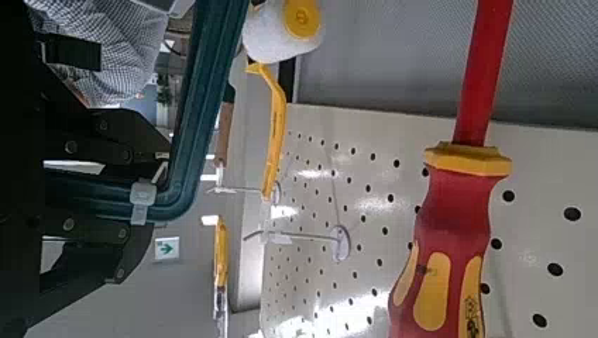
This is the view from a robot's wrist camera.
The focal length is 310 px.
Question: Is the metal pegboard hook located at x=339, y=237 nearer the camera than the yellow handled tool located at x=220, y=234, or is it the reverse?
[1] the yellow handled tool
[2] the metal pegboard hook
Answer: [2]

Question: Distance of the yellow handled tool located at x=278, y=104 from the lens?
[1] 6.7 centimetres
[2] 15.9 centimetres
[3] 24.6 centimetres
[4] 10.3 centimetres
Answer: [3]

